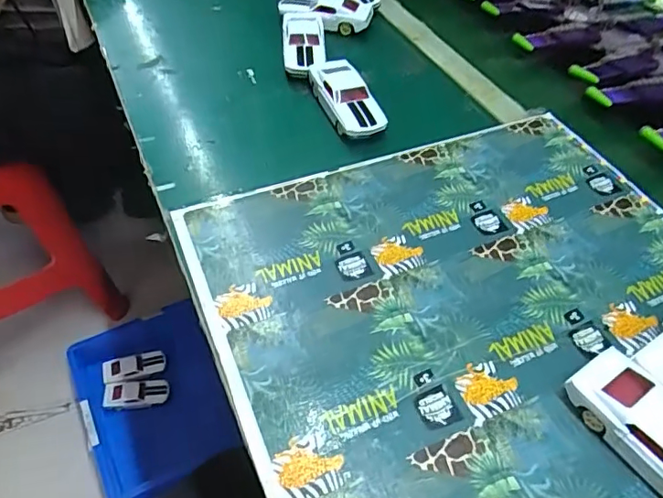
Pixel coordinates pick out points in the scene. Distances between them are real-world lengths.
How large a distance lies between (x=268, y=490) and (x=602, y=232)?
0.38 meters

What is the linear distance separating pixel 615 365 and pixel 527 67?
1.657 feet

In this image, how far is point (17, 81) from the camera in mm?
1002

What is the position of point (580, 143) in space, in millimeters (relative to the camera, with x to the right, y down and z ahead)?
(278, -118, 579)

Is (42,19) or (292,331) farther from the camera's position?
(42,19)

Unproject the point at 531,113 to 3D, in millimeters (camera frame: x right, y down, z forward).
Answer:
(236, -159, 610)

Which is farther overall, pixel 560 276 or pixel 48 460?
pixel 48 460

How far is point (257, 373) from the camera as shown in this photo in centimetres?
38.9

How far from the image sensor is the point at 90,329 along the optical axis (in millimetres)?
1300

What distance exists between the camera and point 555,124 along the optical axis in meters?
0.60

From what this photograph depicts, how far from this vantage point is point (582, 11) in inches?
29.36

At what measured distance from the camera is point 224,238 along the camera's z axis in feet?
1.56

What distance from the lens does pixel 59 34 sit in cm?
111.5

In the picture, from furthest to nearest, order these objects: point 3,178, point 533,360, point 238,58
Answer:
point 3,178, point 238,58, point 533,360

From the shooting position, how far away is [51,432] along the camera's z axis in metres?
1.11

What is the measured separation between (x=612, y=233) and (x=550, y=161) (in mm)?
107

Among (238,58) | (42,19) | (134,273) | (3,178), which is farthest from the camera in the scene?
(134,273)

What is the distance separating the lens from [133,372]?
116.8cm

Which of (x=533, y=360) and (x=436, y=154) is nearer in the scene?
(x=533, y=360)

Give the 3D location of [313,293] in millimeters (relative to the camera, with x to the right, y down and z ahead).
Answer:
(-16, 38, 440)

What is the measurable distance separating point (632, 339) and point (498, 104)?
33.0cm

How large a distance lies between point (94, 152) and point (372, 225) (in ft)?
2.90

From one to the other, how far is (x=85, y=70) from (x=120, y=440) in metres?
0.75
